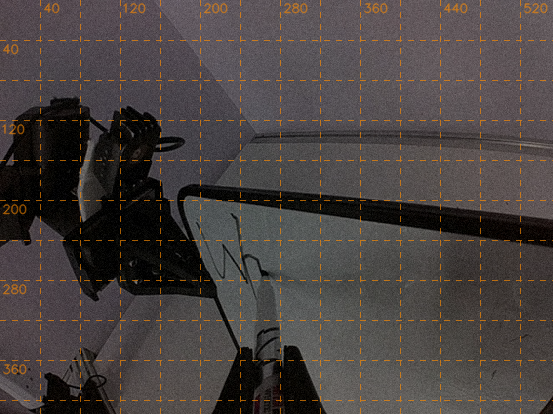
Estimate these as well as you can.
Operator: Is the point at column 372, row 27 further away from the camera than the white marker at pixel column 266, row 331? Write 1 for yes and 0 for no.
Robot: 1
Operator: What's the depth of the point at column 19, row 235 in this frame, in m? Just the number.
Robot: 0.205
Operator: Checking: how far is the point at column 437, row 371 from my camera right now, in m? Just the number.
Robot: 0.108
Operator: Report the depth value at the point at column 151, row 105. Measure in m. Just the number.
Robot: 0.632
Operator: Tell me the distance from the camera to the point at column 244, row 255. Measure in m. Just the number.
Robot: 0.154
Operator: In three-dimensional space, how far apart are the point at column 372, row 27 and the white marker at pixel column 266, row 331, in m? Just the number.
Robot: 0.471
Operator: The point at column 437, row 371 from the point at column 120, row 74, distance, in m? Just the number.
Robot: 0.721
